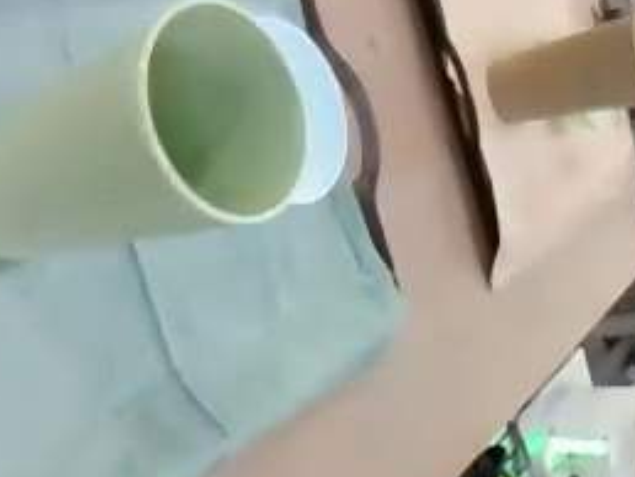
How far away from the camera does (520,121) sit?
2.808ft

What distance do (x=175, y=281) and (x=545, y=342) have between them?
0.487 meters

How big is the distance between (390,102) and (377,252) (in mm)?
146

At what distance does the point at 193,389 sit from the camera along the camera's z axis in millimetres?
496

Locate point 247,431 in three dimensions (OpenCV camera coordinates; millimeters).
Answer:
(-42, 109, 504)

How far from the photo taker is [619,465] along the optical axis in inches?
42.74

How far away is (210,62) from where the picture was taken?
364mm

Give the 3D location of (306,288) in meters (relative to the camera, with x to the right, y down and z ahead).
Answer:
(-0.008, 0.033, 0.588)

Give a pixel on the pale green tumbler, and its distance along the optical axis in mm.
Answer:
[141,161], 302 mm

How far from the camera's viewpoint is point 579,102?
0.799 meters

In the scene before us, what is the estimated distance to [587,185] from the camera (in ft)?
3.160

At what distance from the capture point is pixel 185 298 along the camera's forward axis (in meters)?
0.510

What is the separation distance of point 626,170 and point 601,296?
219 mm

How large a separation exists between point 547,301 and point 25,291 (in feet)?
1.974

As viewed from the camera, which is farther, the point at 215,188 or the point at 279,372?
the point at 279,372

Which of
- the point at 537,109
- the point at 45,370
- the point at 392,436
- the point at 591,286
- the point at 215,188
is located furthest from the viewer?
the point at 591,286

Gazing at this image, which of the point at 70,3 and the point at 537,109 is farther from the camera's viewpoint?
the point at 537,109

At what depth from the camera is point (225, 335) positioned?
0.526 metres
